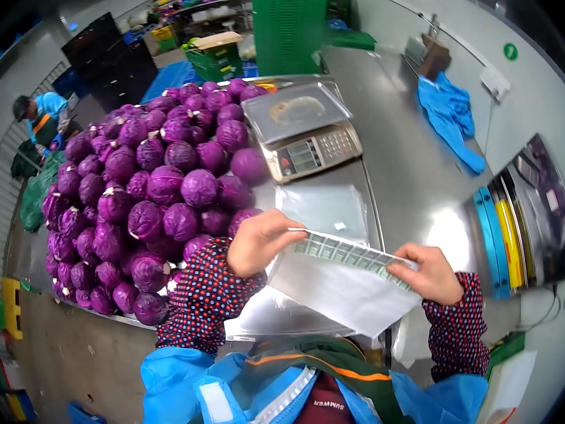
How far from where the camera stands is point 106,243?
0.478 meters

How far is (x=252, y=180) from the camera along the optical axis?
2.220 ft

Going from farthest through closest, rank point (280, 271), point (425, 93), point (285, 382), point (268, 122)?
1. point (425, 93)
2. point (268, 122)
3. point (280, 271)
4. point (285, 382)

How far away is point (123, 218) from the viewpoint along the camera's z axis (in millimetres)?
541

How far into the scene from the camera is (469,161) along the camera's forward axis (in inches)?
29.85

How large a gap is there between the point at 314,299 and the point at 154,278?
1.389ft

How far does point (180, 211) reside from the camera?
529mm

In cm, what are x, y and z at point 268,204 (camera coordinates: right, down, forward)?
(-4.3, -2.4, 68.9)

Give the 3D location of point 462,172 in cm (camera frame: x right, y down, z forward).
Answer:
(82.0, -18.6, 72.3)

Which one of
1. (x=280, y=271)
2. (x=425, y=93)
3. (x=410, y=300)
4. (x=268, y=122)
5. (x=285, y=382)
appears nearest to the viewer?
(x=285, y=382)

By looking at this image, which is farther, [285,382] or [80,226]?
[80,226]

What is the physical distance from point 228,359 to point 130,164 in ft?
2.035

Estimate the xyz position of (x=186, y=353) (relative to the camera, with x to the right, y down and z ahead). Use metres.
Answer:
(-0.142, 0.210, 0.250)

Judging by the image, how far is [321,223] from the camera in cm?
63.6

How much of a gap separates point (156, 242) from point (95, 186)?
334 millimetres

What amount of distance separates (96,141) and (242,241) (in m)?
0.846

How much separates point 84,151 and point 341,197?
1.011 meters

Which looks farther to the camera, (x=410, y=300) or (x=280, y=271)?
(x=280, y=271)

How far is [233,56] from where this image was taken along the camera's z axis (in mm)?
2013

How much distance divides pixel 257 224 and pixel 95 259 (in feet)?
2.254

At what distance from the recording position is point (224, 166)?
75.1 centimetres

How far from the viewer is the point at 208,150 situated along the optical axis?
683 millimetres
